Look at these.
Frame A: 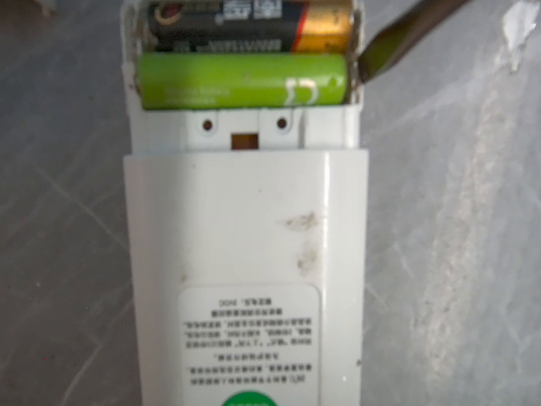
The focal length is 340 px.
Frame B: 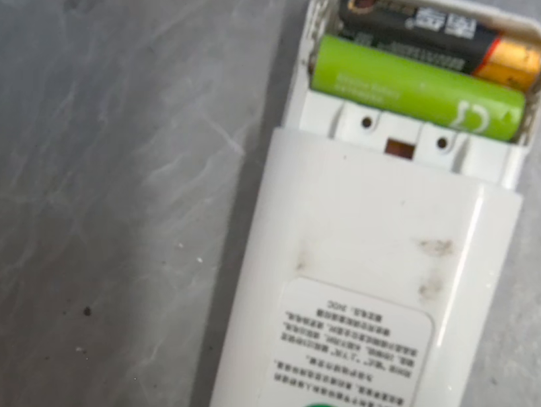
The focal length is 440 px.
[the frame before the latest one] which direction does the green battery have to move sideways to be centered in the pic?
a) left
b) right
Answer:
b) right
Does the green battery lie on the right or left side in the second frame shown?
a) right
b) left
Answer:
a) right
